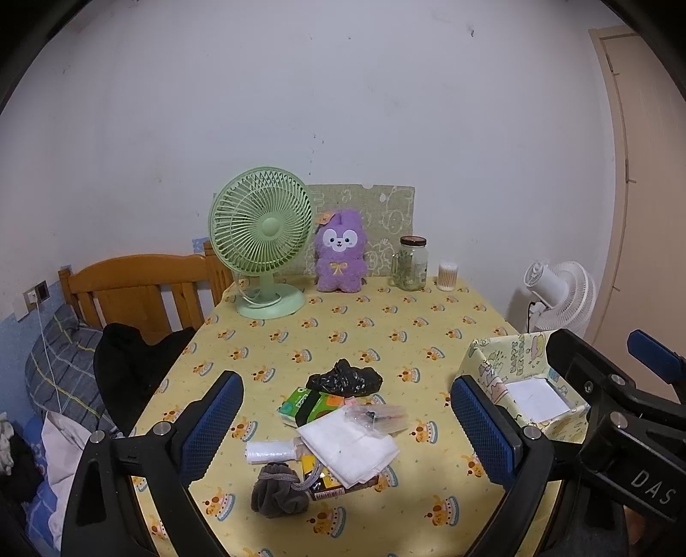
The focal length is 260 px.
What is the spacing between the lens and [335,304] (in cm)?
63.1

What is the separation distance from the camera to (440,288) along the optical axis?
71.7cm

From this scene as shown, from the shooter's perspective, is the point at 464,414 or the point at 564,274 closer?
the point at 464,414

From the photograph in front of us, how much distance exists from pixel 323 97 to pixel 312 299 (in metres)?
0.564

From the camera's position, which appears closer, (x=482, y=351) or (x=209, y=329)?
(x=482, y=351)

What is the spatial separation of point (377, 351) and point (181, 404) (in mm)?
340

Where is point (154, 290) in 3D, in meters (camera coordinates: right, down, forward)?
(-0.662, -0.032, 0.741)

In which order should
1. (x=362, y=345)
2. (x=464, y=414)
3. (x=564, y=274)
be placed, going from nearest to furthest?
(x=464, y=414) → (x=362, y=345) → (x=564, y=274)

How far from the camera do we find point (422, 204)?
0.720m

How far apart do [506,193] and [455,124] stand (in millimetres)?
280

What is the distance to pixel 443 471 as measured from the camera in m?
0.237

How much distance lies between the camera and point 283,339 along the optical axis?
19.46 inches

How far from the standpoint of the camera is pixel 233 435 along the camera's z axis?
0.932 ft

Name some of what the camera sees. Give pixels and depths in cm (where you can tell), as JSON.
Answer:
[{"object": "grey drawstring pouch", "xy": [279, 492], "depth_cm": 19.3}, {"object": "white folded cloth", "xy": [350, 448], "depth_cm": 22.9}, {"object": "glass jar", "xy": [411, 264]}, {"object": "green desk fan", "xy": [261, 239], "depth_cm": 45.5}, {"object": "cotton-swab tub", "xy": [447, 276], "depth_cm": 69.1}, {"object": "wooden headboard", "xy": [137, 291], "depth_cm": 73.2}]

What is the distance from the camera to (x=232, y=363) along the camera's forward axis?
42.2 centimetres

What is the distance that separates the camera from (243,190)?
1.361 ft

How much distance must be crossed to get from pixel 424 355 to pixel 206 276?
66.3 centimetres

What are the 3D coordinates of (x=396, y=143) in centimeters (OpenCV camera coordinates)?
(14.4, -43.9, 64.3)
